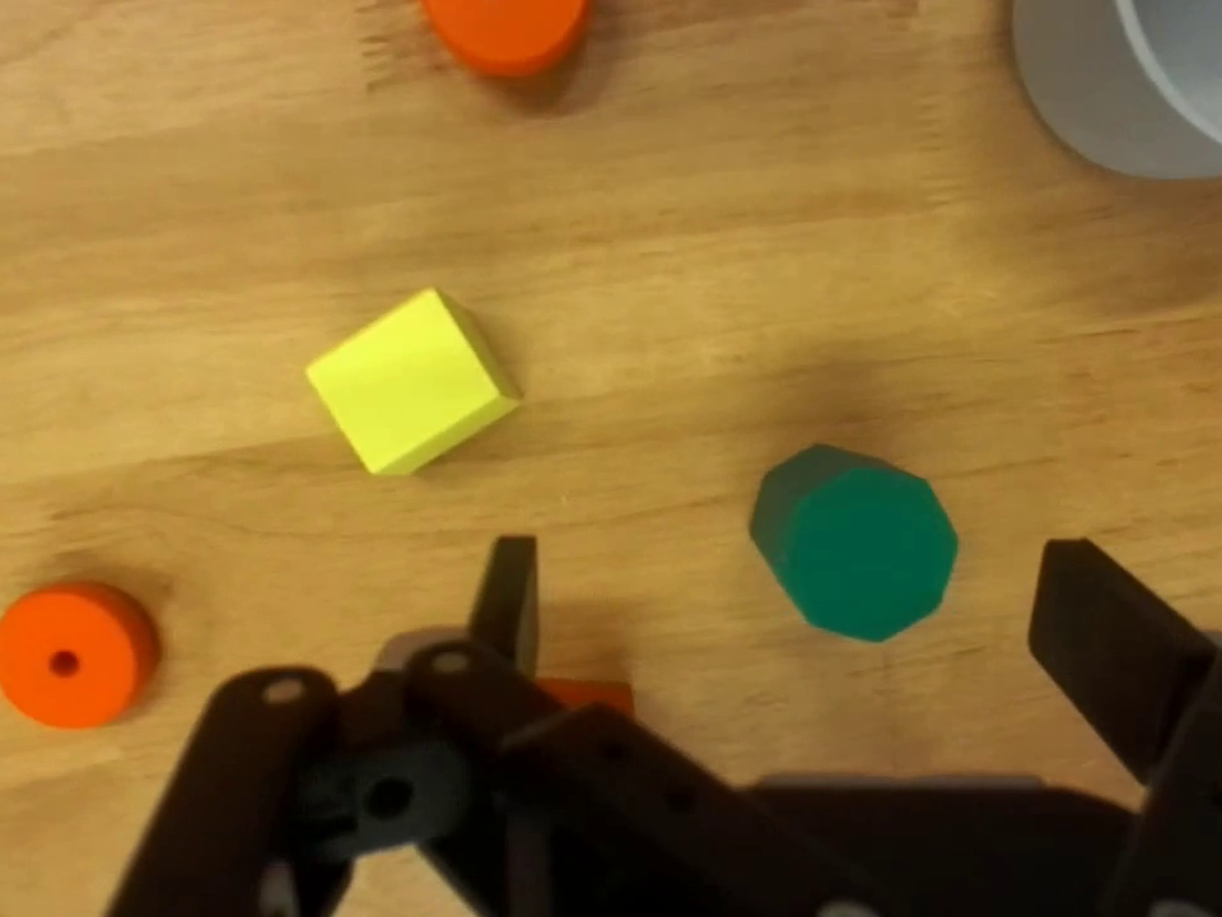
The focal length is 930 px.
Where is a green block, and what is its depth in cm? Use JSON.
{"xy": [872, 554], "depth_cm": 19.7}
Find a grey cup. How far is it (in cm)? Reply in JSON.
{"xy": [1077, 103], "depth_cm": 19.7}
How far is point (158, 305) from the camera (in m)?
0.226
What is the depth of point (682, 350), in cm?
23.0
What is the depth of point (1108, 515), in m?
0.239
